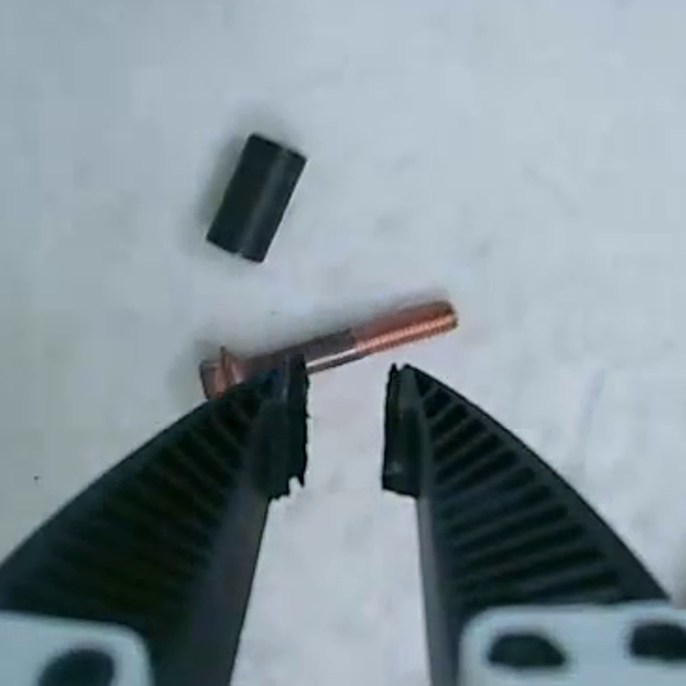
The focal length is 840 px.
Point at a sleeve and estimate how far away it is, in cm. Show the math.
Position in the image: (253, 197)
Edges: (232, 254), (279, 143)
Span in pixels = sqrt((279 - 232)^2 + (254 - 143)^2) = 121 px
True span ≈ 3.3 cm
Distance from the camera = focal length * true span / span in pixels = 840 * 3.3 / 121 = 22.9 cm
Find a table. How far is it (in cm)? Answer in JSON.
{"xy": [643, 25], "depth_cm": 25.0}
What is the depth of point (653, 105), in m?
0.25
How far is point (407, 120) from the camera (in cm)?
24.9
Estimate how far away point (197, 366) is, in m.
0.25
